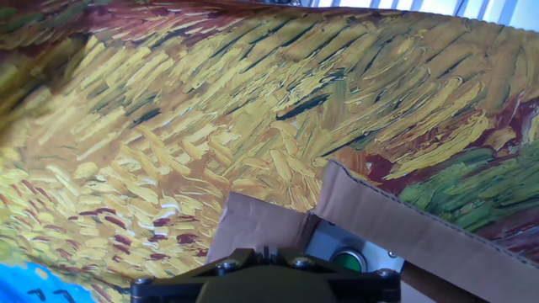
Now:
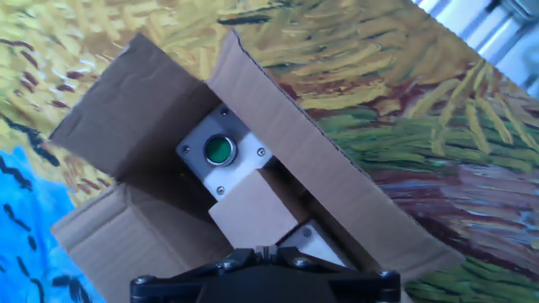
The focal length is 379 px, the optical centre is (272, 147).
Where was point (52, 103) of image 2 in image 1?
[151, 257]
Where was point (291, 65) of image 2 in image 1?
[371, 133]
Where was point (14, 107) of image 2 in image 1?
[118, 273]
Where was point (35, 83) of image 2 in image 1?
[128, 243]
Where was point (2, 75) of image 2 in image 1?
[96, 246]
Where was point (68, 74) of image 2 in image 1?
[155, 223]
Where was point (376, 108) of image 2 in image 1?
[488, 145]
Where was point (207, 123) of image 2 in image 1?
[319, 237]
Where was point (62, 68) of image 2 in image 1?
[147, 219]
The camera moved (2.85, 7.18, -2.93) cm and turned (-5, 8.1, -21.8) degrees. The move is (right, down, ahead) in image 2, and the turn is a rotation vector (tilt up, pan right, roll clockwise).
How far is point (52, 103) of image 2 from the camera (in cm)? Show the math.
Same point in image 1: (151, 257)
Lens distortion: small
Without the rotation = (151, 257) rotated by (5, -8.1, 21.8) degrees = (64, 163)
Disparity in y = 163 − 103 = 60 px
Pixels from centre = 163 − 147 = 16 px
Depth = (focal length × move down − pixels from centre × move ahead) ÷ disparity = (379 × 7.18 − 16 × (-2.93)) ÷ 60 = (2721.22 − (-46.88)) ÷ 60 = 2768.1 ÷ 60 = 46.1 cm
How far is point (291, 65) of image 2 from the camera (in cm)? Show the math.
Same point in image 1: (371, 133)
Lens distortion: small
Without the rotation = (371, 133) rotated by (5, -8.1, 21.8) degrees = (321, 128)
Disparity in y = 128 − 65 = 63 px
Pixels from centre = 128 − 147 = -19 px
Depth = (focal length × move down − pixels from centre × move ahead) ÷ disparity = (379 × 7.18 − (-19) × (-2.93)) ÷ 63 = (2721.22 − 55.67) ÷ 63 = 2665.55 ÷ 63 = 42.3 cm
